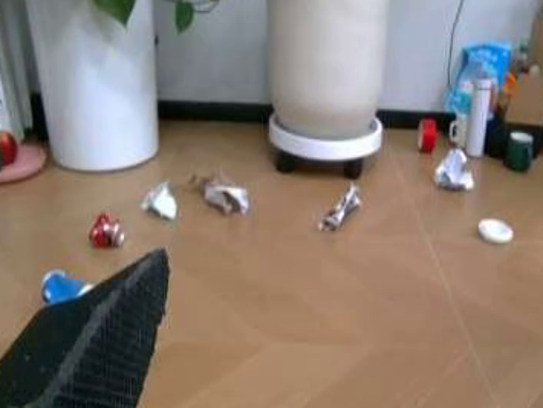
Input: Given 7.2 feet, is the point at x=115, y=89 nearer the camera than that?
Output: Yep
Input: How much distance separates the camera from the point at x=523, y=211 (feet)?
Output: It's 4.6 feet away.
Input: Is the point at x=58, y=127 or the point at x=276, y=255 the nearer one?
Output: The nearer one is the point at x=276, y=255.
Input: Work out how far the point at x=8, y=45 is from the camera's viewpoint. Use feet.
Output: It's roughly 5.6 feet from the lens.
